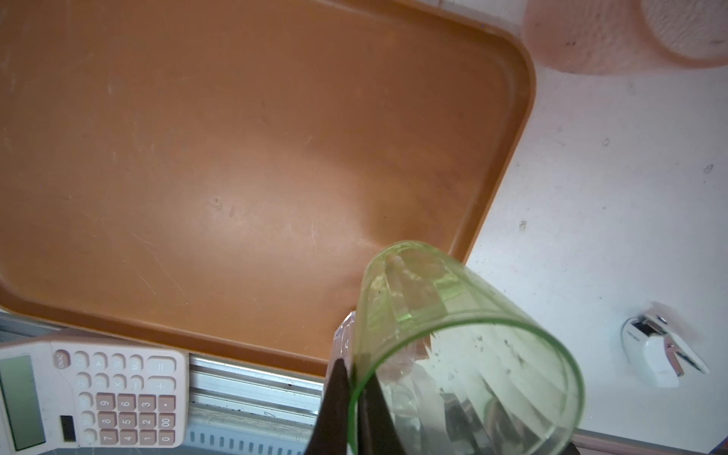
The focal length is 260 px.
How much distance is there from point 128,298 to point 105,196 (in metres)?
0.09

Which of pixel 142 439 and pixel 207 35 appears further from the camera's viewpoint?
pixel 142 439

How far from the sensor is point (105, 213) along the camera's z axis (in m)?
0.19

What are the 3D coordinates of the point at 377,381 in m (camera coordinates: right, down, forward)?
(0.009, 0.045, 0.079)

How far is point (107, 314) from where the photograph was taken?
0.743 feet

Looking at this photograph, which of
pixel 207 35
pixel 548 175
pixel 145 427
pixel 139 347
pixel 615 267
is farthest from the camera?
pixel 145 427

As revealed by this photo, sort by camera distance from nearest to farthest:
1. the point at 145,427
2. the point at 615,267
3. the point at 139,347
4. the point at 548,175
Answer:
the point at 548,175 < the point at 615,267 < the point at 139,347 < the point at 145,427

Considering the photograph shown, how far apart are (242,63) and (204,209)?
9.8 centimetres

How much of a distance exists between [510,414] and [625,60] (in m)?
0.20

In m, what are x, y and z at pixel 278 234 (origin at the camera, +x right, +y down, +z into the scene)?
(-0.055, 0.006, 0.196)

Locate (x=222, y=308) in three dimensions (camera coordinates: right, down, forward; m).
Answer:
(-0.110, 0.066, 0.221)

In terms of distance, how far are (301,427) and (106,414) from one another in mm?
183

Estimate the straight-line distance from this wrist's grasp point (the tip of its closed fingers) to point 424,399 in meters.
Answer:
0.04

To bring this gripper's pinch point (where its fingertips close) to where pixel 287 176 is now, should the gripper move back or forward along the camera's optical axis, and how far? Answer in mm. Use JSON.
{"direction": "forward", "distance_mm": 86}

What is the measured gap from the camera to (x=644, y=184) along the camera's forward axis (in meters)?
0.18

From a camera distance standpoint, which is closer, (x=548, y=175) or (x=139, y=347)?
(x=548, y=175)

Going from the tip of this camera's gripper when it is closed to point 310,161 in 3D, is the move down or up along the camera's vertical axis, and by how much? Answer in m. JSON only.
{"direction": "up", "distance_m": 0.093}

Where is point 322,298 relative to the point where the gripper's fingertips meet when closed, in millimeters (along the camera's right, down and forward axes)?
(-22, 6, 121)

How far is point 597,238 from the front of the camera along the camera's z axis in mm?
194

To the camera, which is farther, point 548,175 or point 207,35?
point 548,175

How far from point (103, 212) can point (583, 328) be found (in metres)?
0.40

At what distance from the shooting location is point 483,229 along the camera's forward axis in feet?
0.64

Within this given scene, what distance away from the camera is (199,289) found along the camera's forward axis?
0.21 metres

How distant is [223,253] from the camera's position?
20.2cm

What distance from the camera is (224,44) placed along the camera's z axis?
0.15 m

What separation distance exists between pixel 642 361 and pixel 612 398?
0.07m

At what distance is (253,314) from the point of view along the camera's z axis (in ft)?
0.73
